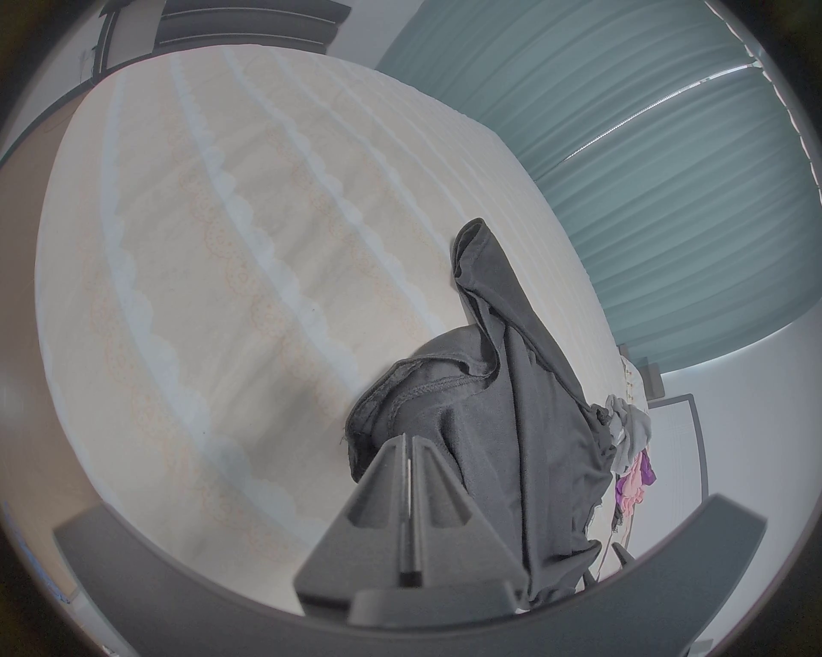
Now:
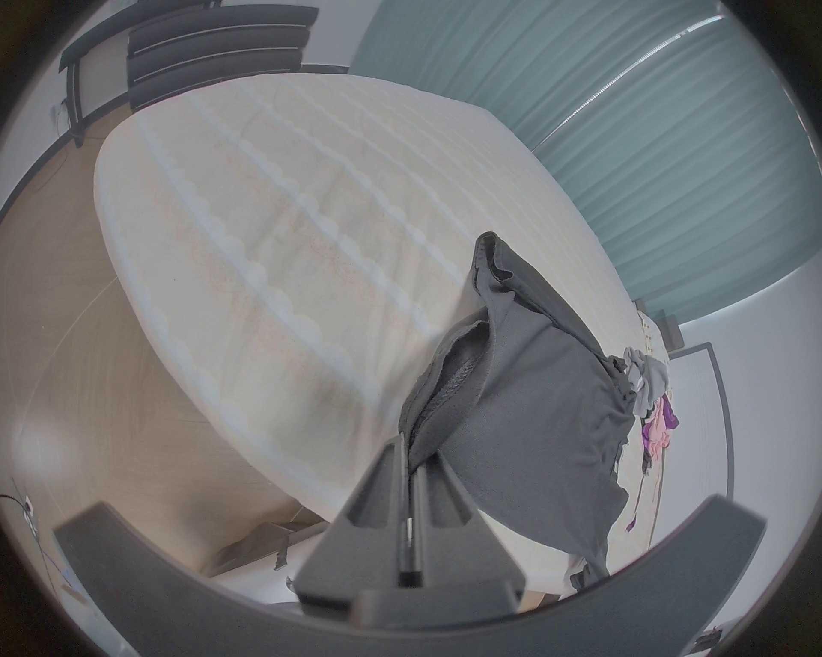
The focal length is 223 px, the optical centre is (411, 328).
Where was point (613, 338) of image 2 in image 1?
[597, 384]
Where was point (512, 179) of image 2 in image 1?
[506, 193]
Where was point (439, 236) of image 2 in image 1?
[385, 221]
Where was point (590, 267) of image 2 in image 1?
[580, 303]
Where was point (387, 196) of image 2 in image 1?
[326, 163]
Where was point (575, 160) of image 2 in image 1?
[577, 195]
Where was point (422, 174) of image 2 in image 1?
[388, 154]
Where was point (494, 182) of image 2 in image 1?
[484, 188]
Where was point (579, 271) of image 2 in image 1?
[568, 305]
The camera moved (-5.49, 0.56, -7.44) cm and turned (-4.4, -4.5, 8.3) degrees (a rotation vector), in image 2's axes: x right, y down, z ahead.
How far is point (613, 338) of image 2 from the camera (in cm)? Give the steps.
In image 1: (597, 384)
Lens distortion: too large to triangulate
Estimated depth ≈ 50.6 cm
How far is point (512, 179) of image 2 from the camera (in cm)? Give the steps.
In image 1: (506, 193)
Lens distortion: too large to triangulate
Estimated depth ≈ 47.5 cm
